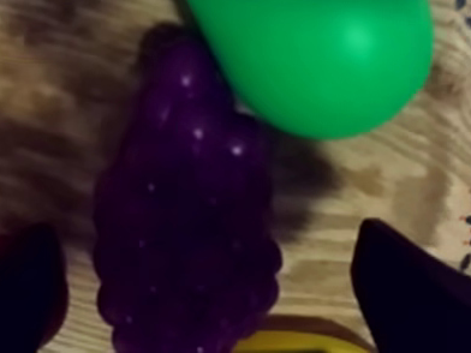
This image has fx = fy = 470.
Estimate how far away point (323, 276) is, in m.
0.200
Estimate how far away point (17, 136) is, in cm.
17.5
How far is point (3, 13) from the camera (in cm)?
15.9
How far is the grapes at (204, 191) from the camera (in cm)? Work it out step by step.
Real size ~ 5.5 cm
Edge pixels: (96, 191), (272, 191)
Size in pixels = 272 - 96 = 176 px
Distance = focal length * real size / size in pixels = 470 * 5.5 / 176 = 14.7 cm
